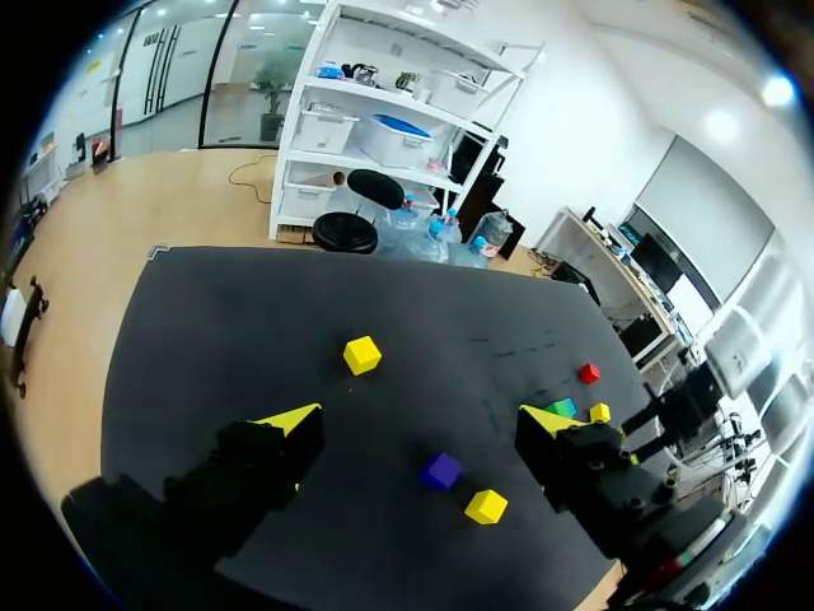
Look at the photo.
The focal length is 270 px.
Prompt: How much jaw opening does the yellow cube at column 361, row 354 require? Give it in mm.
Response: 40

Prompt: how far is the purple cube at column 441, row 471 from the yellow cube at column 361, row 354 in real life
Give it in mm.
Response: 153

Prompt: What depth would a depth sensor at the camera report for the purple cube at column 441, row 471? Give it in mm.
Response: 233

